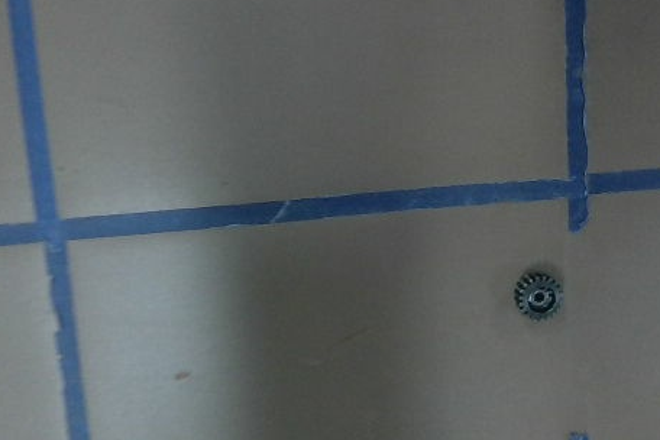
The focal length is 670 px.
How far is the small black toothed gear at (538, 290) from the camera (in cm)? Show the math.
Real size ≈ 2.3 cm
Edge pixels: (538, 272), (538, 320)
Size in the image = 320 − 272 = 48 px
Depth = focal length × real size / size in the image = 670 × 2.3 / 48 = 32.1 cm
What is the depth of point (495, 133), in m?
0.312
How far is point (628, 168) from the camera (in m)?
0.318
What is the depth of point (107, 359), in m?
0.317
